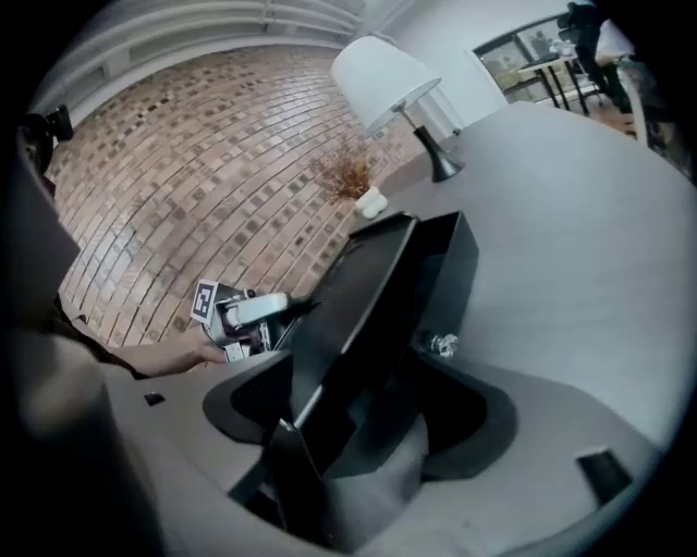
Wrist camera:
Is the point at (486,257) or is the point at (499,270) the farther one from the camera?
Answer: point at (486,257)
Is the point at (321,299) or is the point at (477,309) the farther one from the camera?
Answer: point at (321,299)
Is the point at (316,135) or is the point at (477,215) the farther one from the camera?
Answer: point at (316,135)
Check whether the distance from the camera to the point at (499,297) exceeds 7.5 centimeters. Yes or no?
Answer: Yes
